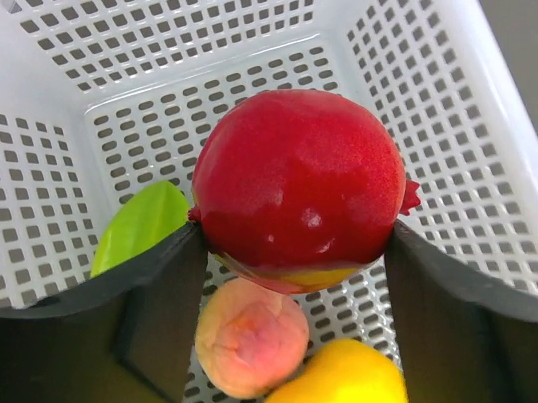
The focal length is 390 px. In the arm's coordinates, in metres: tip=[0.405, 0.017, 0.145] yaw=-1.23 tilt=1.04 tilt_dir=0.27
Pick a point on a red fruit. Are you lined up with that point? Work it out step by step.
Red fruit: pixel (299, 185)
Spot straight below the gripper: (294, 228)
Offset right in the picture ≈ -0.002 m
Offset up in the picture ≈ 0.011 m
Picture right, in the arm's axes = (cos(yaw), sin(yaw)) = (cos(-1.23), sin(-1.23)) = (0.334, -0.942)
Picture up, in the arm's axes = (-sin(yaw), cos(yaw)) = (0.942, 0.334)
Move = offset right × picture right + offset up × picture up = -0.002 × (0.334, -0.942) + 0.011 × (0.942, 0.334) = (0.010, 0.006) m
Target = tip + move = (0.405, 0.017) + (0.010, 0.006) = (0.415, 0.023) m
Distance to move = √(0.010² + 0.006²) = 0.012 m
Lined up (within 0.02 m)? 0.012 < 0.02, so yes
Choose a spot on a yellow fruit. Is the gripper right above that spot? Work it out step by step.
Yellow fruit: pixel (348, 380)
Spot straight below the gripper: (294, 228)
Offset right in the picture ≈ 0.035 m
Offset up in the picture ≈ -0.076 m
Picture right, in the arm's axes = (cos(yaw), sin(yaw)) = (cos(-1.23), sin(-1.23)) = (0.334, -0.942)
Picture up, in the arm's axes = (-sin(yaw), cos(yaw)) = (0.942, 0.334)
Move = offset right × picture right + offset up × picture up = 0.035 × (0.334, -0.942) + (-0.076) × (0.942, 0.334) = (-0.060, -0.058) m
Target = tip + move = (0.405, 0.017) + (-0.060, -0.058) = (0.345, -0.041) m
Distance to move = √((-0.060)² + (-0.058)²) = 0.083 m
Lined up (within 0.02 m)? 0.083 ≥ 0.02, so no
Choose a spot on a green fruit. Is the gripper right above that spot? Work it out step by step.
Green fruit: pixel (157, 210)
Spot straight below the gripper: (294, 228)
Offset right in the picture ≈ -0.072 m
Offset up in the picture ≈ 0.014 m
Picture right, in the arm's axes = (cos(yaw), sin(yaw)) = (cos(-1.23), sin(-1.23)) = (0.334, -0.942)
Picture up, in the arm's axes = (-sin(yaw), cos(yaw)) = (0.942, 0.334)
Move = offset right × picture right + offset up × picture up = -0.072 × (0.334, -0.942) + 0.014 × (0.942, 0.334) = (-0.011, 0.072) m
Target = tip + move = (0.405, 0.017) + (-0.011, 0.072) = (0.394, 0.089) m
Distance to move = √((-0.011)² + 0.072²) = 0.073 m
Lined up (within 0.02 m)? 0.073 ≥ 0.02, so no
